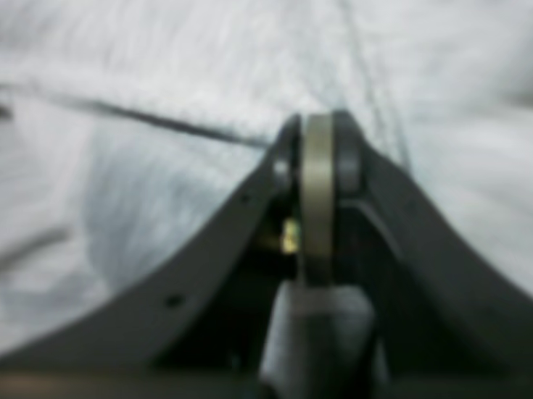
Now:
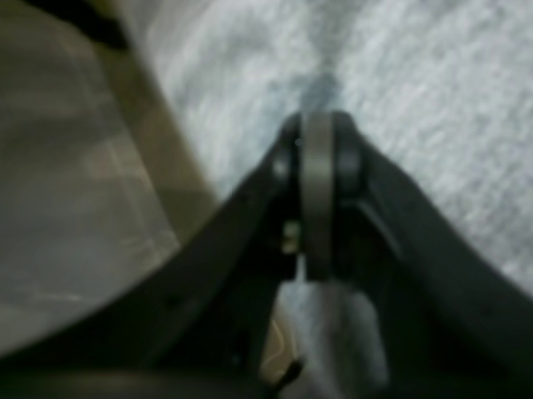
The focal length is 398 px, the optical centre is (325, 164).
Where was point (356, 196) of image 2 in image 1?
on the gripper
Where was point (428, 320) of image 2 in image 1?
on the gripper
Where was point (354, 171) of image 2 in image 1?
on the gripper
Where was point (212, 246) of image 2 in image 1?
on the gripper
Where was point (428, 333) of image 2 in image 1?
on the gripper
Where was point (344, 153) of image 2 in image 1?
on the gripper
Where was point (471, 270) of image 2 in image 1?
on the gripper
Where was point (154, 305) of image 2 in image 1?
on the gripper
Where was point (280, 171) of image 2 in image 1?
on the gripper
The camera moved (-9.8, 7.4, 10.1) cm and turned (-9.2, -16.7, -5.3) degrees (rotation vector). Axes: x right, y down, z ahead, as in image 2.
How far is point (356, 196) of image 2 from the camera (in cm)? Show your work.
Same point in image 1: it moves with the camera, so can't triangulate
Estimated depth ≈ 9.1 cm
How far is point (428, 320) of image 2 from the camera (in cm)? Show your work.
Same point in image 1: it moves with the camera, so can't triangulate
Estimated depth ≈ 6.2 cm
